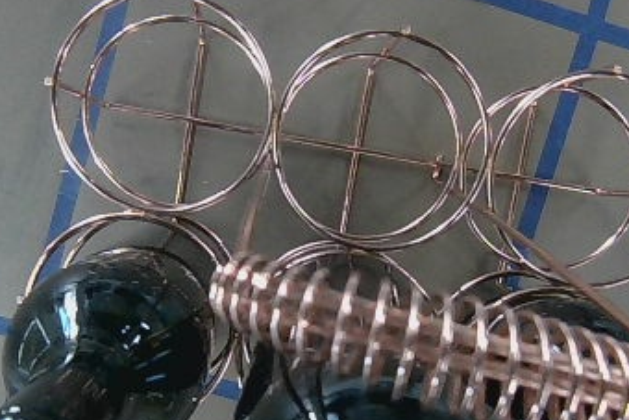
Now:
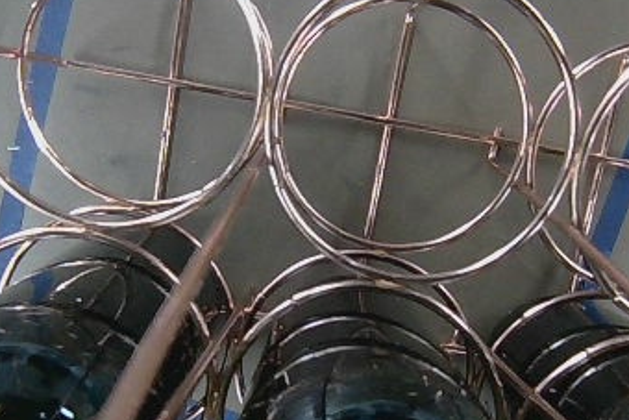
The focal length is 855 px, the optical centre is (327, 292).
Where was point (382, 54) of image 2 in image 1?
[350, 99]
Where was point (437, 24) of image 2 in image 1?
[392, 77]
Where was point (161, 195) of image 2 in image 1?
[182, 203]
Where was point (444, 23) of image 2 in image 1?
[397, 75]
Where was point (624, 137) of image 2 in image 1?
[535, 162]
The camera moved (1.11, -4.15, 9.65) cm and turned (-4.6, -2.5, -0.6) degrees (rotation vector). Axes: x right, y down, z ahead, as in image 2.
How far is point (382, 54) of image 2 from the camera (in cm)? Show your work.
Same point in image 1: (350, 99)
Lens distortion: small
With the camera's turn undone = (350, 99) rotated by (4.6, 2.5, 0.6) degrees = (391, 25)
Disparity in y = 25 - 54 = -29 px
Pixels from centre = 25 - 292 = -267 px
Depth = (focal length · move down - pixels from centre · move ahead) / disparity = (855 · (-4.15) - (-267) · 9.65) / (-29) = (-3548.25 - (-2576.55)) / (-29) = -971.7 / (-29) = 33.5 cm
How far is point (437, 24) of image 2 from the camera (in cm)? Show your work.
Same point in image 1: (392, 77)
Lens distortion: small
With the camera's turn undone = (392, 77) rotated by (4.6, 2.5, 0.6) degrees = (434, 2)
Disparity in y = 2 - 24 = -22 px
Pixels from centre = 2 - 292 = -290 px
Depth = (focal length · move down - pixels from centre · move ahead) / disparity = (855 · (-4.15) - (-290) · 9.65) / (-22) = (-3548.25 - (-2798.5)) / (-22) = -749.75 / (-22) = 34.1 cm
